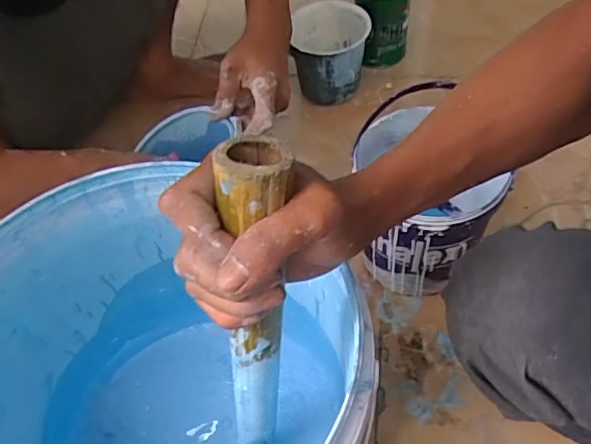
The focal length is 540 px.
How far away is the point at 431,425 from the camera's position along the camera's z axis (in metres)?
0.638

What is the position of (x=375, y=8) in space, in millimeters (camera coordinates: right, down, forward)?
(137, -355, 984)

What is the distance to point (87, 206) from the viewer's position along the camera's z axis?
0.451 metres

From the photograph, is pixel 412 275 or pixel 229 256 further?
pixel 412 275

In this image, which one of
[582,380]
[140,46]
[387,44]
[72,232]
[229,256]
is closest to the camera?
[229,256]

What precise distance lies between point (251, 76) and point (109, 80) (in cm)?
37.1

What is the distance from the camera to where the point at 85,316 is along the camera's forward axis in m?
0.517

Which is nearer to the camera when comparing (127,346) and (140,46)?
(127,346)

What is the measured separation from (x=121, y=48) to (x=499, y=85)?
690mm

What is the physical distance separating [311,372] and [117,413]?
21.1 centimetres

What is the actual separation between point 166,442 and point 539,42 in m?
0.480

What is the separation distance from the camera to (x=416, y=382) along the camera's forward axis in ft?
2.217

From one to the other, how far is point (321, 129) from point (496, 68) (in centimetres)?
61.3

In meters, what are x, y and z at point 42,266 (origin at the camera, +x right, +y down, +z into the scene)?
(-0.211, 0.040, 0.450)

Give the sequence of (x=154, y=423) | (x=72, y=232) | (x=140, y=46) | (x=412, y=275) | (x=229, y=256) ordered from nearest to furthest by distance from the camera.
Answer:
1. (x=229, y=256)
2. (x=72, y=232)
3. (x=154, y=423)
4. (x=412, y=275)
5. (x=140, y=46)

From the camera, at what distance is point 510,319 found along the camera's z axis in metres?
0.323

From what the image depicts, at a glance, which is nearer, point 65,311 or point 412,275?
point 65,311

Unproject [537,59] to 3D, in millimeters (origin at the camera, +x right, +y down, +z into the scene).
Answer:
(152, -99, 355)

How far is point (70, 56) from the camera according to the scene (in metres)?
0.819

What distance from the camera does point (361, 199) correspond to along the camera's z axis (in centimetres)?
30.4

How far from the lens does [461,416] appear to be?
0.645m

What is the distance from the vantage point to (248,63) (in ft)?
2.131

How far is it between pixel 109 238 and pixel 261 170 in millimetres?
282
